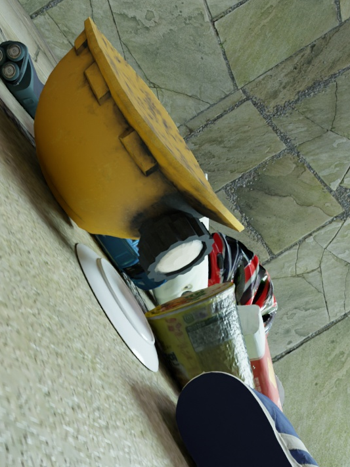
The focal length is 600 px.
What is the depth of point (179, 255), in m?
0.741
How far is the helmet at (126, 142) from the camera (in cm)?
58.2
